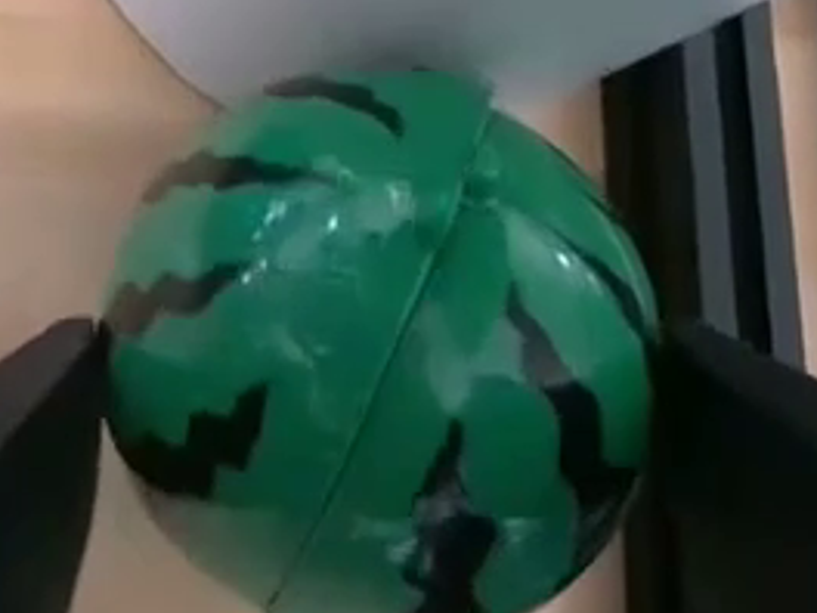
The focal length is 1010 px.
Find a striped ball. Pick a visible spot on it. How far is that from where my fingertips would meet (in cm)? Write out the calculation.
Where the fingertips would meet: pixel (403, 363), depth: about 10.9 cm
Striped ball: pixel (376, 363), depth: about 8.9 cm
Forward = object depth - fingertip depth = 8.9 - 10.9 = -2.0 cm
Right of the fingertips: about -0.4 cm
Down from the fingertips: about -0.3 cm
Straight-line distance = sqrt(forward^2 + right^2 + down^2) = sqrt((-2.0)^2 + (-0.4)^2 + (-0.3)^2) = 2.1 cm
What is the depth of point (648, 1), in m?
0.098
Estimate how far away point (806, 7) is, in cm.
18.8
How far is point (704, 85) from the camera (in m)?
0.155
